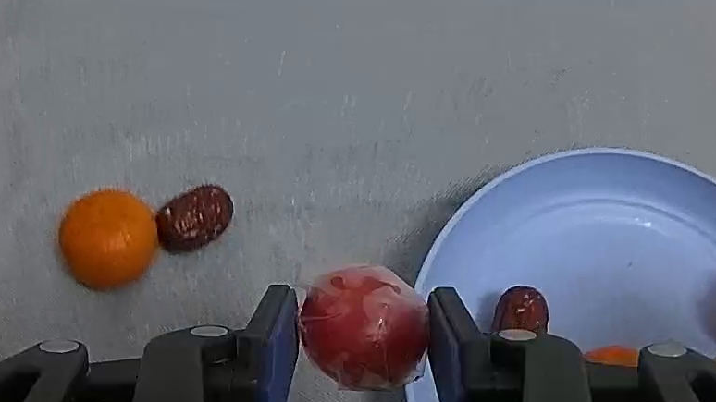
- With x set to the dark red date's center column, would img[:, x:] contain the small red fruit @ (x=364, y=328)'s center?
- Yes.
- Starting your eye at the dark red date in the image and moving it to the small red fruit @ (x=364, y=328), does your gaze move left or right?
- Right.
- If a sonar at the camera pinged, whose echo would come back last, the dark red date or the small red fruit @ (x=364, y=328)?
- The dark red date.
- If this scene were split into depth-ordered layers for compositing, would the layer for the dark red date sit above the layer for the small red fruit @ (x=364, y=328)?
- No.
